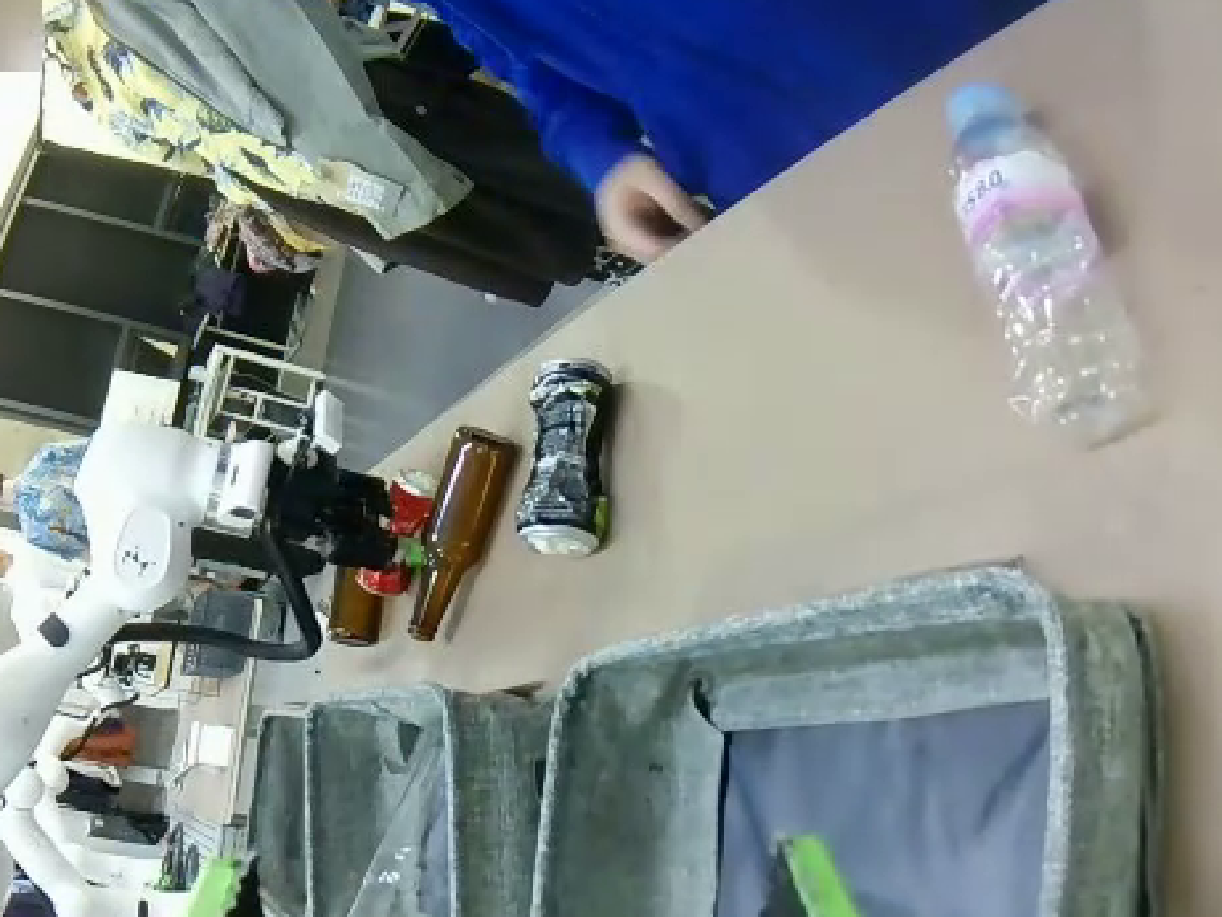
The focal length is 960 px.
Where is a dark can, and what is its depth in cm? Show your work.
Position in the image: (563, 507)
Edges: (561, 555), (569, 362)
Size in the image = √((569 − 561)² + (555 − 362)²) = 193 px
Physical size ≈ 13.5 cm
Depth = focal length × physical size / size in the image = 960 × 13.5 / 193 = 67.2 cm
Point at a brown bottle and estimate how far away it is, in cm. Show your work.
Position in the image: (481, 457)
Edges: (429, 639), (488, 433)
Size in the image = √((488 − 429)² + (639 − 433)²) = 214 px
Physical size ≈ 19.4 cm
Depth = focal length × physical size / size in the image = 960 × 19.4 / 214 = 87.0 cm
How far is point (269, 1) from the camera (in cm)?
101.3
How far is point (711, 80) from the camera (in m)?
0.524
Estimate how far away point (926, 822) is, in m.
0.356
